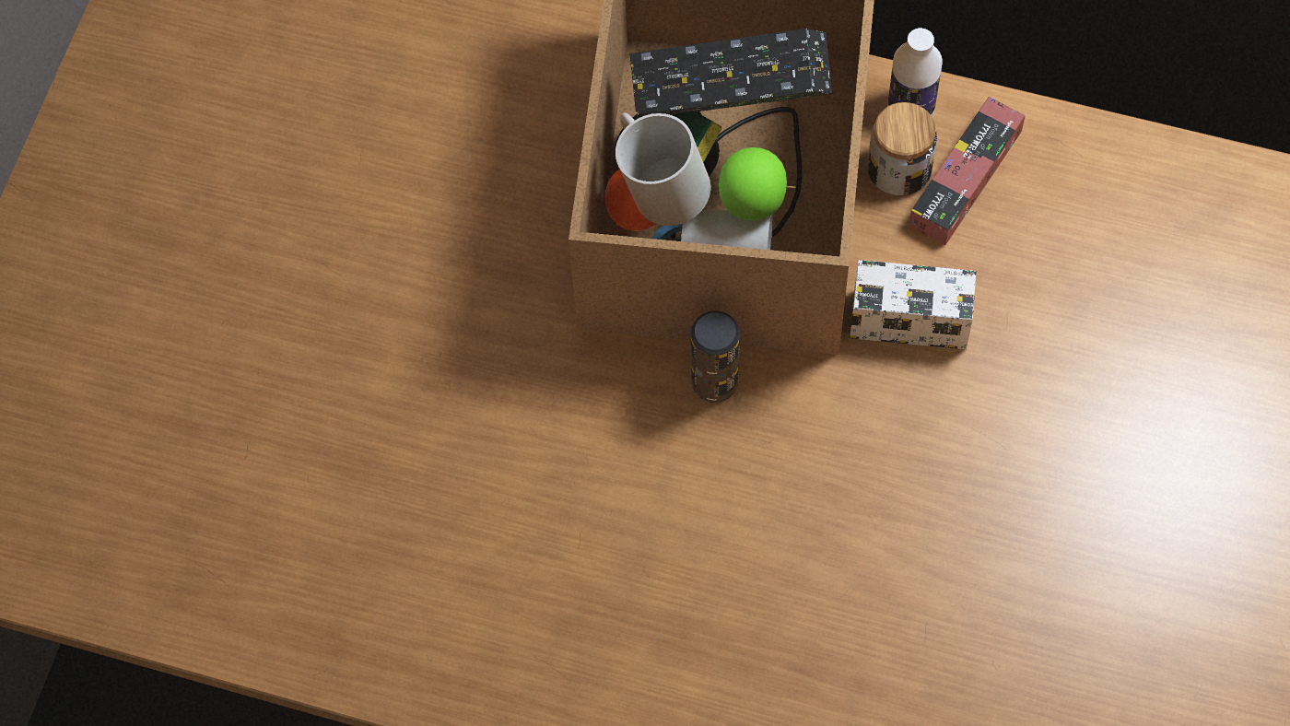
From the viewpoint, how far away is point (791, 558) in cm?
283.2

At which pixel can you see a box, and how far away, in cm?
(967, 170), 298.9 cm

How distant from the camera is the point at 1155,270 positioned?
2.97 metres

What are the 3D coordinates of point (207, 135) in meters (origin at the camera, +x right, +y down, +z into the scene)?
(-0.521, -0.271, 3.075)

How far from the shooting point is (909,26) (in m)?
3.53

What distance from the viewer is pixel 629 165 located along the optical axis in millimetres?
2847

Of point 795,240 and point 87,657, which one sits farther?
point 87,657

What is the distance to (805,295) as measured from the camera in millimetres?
2810

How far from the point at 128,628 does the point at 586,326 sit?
612 mm

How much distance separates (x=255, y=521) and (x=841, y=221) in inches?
29.82

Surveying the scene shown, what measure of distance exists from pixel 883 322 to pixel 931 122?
24.3 centimetres

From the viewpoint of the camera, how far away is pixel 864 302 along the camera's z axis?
2875mm

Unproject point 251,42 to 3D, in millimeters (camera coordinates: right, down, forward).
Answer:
(-478, -388, 3129)

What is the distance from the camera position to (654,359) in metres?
2.94

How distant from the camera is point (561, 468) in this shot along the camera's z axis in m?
2.88

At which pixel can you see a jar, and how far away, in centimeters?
(902,148), 293.6 centimeters

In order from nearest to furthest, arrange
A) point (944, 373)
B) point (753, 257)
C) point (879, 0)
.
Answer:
point (753, 257), point (944, 373), point (879, 0)

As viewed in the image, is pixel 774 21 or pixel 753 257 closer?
pixel 753 257

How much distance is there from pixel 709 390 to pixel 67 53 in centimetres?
90.7
